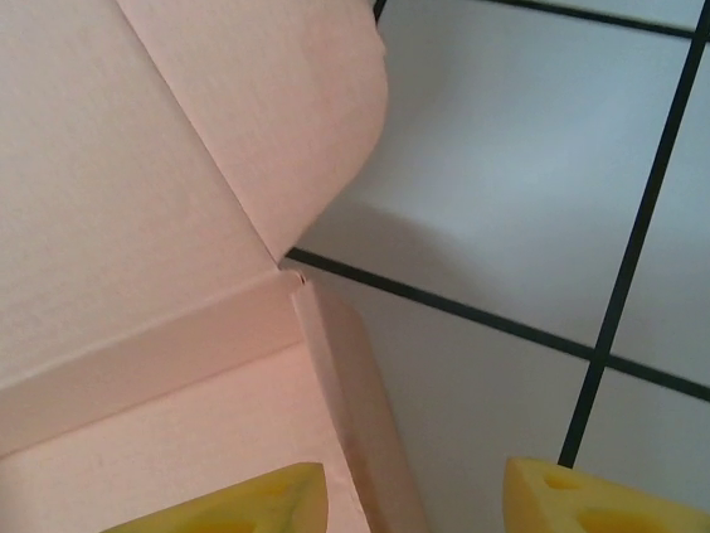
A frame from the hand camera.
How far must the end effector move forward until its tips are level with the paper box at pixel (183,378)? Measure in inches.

2.0 in

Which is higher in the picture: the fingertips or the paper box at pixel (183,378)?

The paper box at pixel (183,378)

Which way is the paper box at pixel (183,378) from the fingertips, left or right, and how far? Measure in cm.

Left 6.6 cm

